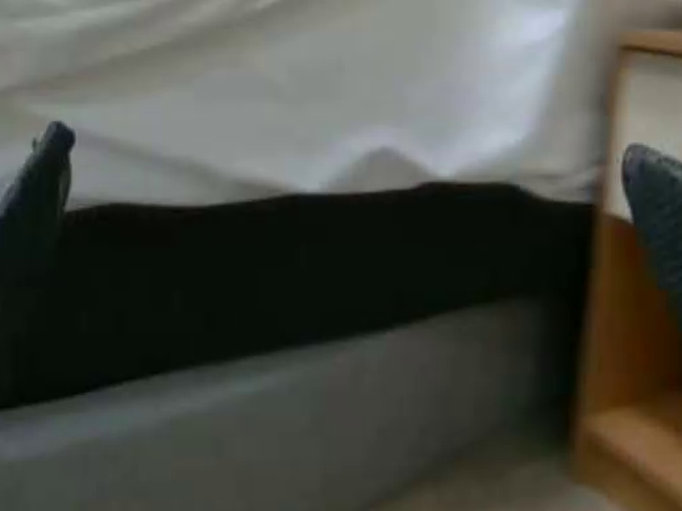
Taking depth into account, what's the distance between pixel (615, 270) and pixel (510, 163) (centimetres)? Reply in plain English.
The distance separating pixel (615, 270) and pixel (510, 163) is roughly 20.7 cm.

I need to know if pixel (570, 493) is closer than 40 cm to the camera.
No.

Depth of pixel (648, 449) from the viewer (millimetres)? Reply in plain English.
The estimated depth of pixel (648, 449) from the camera is 785 mm.

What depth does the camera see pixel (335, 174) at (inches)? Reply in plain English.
Pixel (335, 174) is at a depth of 23.0 in.

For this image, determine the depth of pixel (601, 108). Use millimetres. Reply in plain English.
Seen from the camera, pixel (601, 108) lies at a depth of 743 mm.

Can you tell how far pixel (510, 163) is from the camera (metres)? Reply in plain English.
Along the camera's viewing axis, pixel (510, 163) is 0.683 m out.

